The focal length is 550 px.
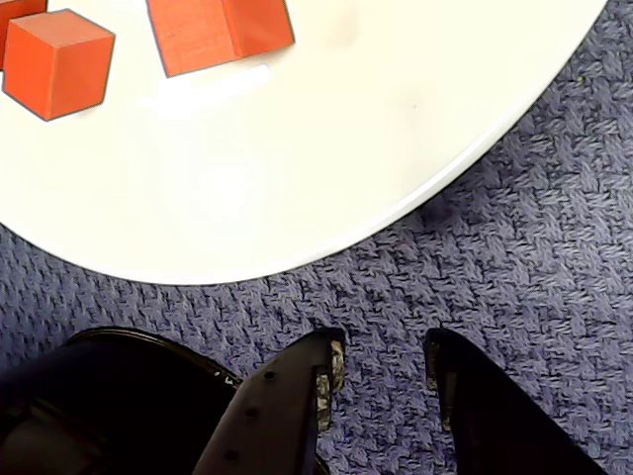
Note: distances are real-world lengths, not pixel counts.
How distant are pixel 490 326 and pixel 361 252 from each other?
0.04 metres

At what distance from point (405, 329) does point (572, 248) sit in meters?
0.05

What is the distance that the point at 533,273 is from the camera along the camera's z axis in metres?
0.12

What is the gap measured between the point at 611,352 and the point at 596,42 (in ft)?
0.24

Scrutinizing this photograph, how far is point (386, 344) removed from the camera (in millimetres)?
148

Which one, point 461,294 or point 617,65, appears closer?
point 617,65

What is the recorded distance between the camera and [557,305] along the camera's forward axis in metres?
0.12

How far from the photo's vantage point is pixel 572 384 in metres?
0.13

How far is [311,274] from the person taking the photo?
0.15 m

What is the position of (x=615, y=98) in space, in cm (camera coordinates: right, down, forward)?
(5.5, -2.9, 9.9)

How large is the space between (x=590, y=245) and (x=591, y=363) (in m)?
0.03

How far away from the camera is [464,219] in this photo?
0.414ft

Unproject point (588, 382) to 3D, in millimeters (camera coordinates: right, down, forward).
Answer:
(61, 39, 125)

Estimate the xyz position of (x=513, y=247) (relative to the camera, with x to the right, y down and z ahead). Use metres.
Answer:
(0.037, 0.003, 0.122)

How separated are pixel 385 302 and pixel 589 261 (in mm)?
56

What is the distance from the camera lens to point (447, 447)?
15.2 cm

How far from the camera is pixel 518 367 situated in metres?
0.13

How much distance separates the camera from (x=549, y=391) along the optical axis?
0.433 ft

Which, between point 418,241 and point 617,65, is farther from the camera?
point 418,241
